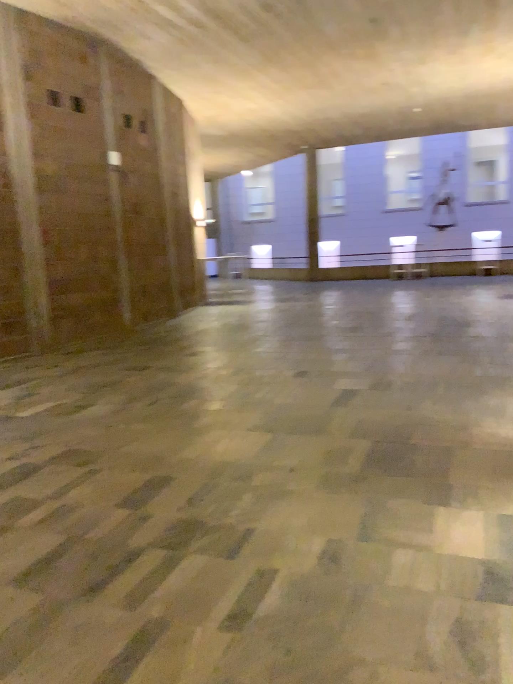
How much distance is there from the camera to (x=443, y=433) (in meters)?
4.00

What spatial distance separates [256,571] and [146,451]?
1.69 meters

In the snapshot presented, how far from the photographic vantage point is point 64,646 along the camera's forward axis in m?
2.05

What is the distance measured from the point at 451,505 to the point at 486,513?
17cm

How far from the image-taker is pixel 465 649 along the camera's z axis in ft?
6.34

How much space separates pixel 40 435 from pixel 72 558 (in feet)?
6.33

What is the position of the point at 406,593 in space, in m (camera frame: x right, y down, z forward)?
(0.59, 1.02, 2.24)

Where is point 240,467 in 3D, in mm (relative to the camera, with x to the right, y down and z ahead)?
(-94, 838, 3582)

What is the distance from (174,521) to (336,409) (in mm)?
2085

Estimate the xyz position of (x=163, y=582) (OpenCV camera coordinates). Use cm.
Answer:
(-39, 105, 241)

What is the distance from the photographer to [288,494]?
318 centimetres

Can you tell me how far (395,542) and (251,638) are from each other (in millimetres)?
891

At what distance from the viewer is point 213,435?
420cm

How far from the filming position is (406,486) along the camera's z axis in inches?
126

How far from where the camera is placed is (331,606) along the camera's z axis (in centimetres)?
219

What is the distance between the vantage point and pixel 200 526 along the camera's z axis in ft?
9.41

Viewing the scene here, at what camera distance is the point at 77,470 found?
3682 millimetres
